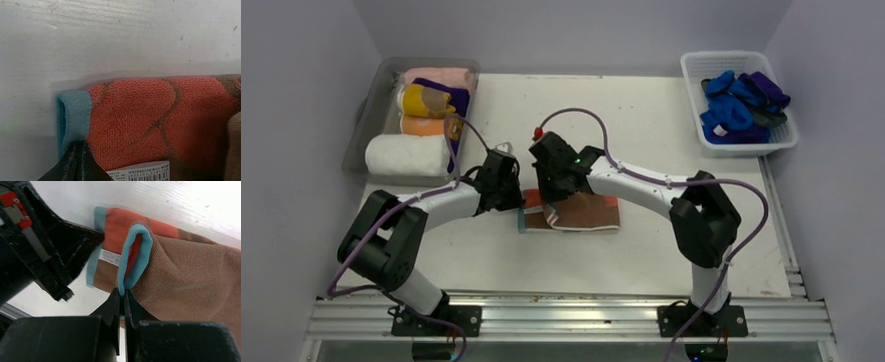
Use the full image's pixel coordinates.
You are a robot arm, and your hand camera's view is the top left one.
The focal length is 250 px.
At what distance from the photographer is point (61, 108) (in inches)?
5.32

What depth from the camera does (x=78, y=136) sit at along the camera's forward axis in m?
0.14

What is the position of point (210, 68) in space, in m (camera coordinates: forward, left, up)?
(0.180, -0.061, 0.014)

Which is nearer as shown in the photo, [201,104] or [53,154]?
[53,154]

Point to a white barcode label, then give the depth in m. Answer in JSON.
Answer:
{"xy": [141, 175], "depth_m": 0.158}

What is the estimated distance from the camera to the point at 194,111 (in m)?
0.16

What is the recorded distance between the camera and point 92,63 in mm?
141

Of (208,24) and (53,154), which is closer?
(53,154)

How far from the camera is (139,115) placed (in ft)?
0.49

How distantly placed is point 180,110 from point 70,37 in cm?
8.0

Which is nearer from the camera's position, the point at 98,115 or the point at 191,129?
the point at 98,115

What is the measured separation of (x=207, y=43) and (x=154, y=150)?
0.08 metres

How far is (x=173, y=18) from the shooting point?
0.517 feet

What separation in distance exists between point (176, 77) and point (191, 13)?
4.0 cm

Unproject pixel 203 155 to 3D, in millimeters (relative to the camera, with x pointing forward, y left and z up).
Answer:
(175, -56, -45)

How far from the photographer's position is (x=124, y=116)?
0.15 meters

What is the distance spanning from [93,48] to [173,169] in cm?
9.6

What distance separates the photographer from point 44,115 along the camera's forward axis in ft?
0.45
